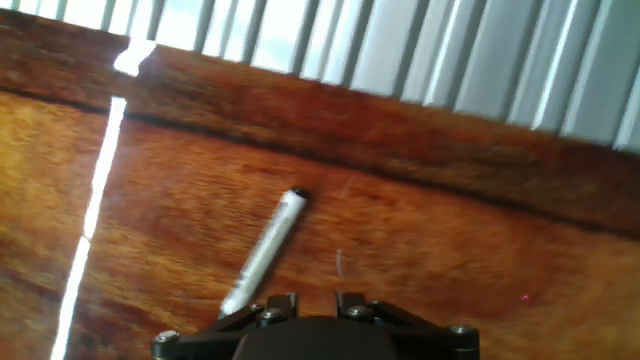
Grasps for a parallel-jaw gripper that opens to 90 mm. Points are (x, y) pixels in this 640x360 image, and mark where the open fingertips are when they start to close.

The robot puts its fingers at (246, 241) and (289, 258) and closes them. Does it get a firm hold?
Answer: Yes

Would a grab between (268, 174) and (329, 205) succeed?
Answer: No

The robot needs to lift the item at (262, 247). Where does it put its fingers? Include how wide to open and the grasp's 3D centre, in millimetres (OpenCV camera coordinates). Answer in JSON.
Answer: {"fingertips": [[247, 239], [286, 263]], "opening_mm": 37, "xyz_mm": [-44, 59, 355]}

